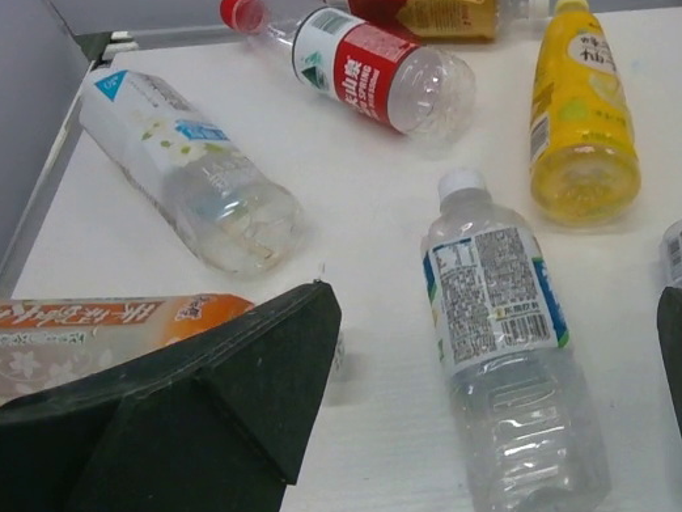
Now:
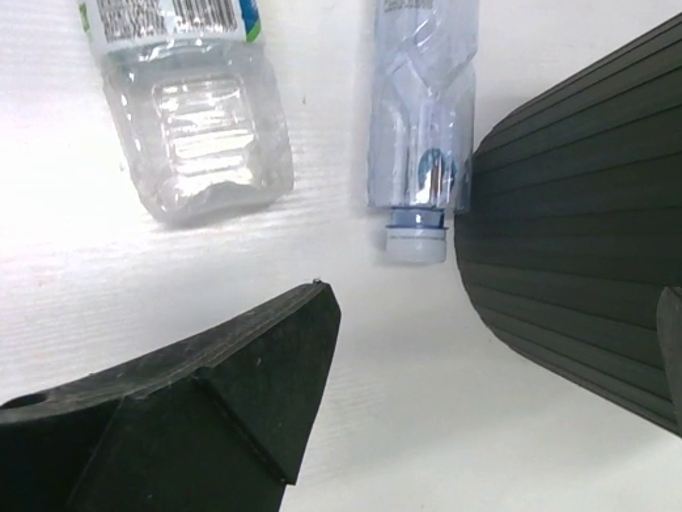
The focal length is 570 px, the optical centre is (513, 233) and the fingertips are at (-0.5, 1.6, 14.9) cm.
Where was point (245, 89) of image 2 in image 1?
[559, 389]
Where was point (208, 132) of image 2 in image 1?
[530, 432]
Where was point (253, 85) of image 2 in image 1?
[566, 385]
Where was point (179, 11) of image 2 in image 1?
[506, 330]
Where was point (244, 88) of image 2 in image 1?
[558, 388]
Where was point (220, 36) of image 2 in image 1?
[537, 345]
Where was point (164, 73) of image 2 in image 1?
[495, 384]
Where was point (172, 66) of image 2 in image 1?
[501, 376]
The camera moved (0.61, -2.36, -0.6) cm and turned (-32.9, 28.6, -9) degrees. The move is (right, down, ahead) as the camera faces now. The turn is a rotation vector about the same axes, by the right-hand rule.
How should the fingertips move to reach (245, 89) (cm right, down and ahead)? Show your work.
In image 1: (559, 389)
Lens distortion: small
With the camera's turn undone = (559, 389) rotated by (32.9, -28.6, 9) degrees = (250, 25)
Shift in y = 25 − 89 = -64 px
Pixels from centre = 25 − 233 = -208 px
Depth = (focal length × move down − pixels from centre × move ahead) ÷ shift = (570 × (-2.36) − (-208) × (-0.6)) ÷ (-64) = (-1345.2 − 124.8) ÷ (-64) = -1470 ÷ (-64) = 23.0 cm
Right of the camera ≈ -11.0 cm
Down from the camera ≈ -5.9 cm
Offset = (right, down, depth) − fingertips = (-11.0, -5.9, 23.0) − (-0.5, 1.6, 14.9) = (-10.5, -7.5, 8.1) cm
Between the fingers? no
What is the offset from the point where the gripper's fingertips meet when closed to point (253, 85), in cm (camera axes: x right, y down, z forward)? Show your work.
In image 1: (566, 385)
Lens distortion: small
With the camera's turn undone = (566, 385) rotated by (32.9, -28.6, 9) degrees = (259, 22)
Shift in y = 22 − 85 = -63 px
Pixels from centre = 22 − 233 = -211 px
Depth = (focal length × move down − pixels from centre × move ahead) ÷ shift = (570 × (-2.36) − (-211) × (-0.6)) ÷ (-63) = (-1345.2 − 126.6) ÷ (-63) = -1471.8 ÷ (-63) = 23.4 cm
Right of the camera = (x − centre x) × depth ÷ focal length = (253 − 513) × 23.4 ÷ 570 = -10.7 cm
Down from the camera = (y − centre y) × depth ÷ focal length = (85 − 233) × 23.4 ÷ 570 = -6.1 cm
Offset = (right, down, depth) − fingertips = (-10.7, -6.1, 23.4) − (-0.5, 1.6, 14.9) = (-10.2, -7.7, 8.5) cm
Between the fingers? no
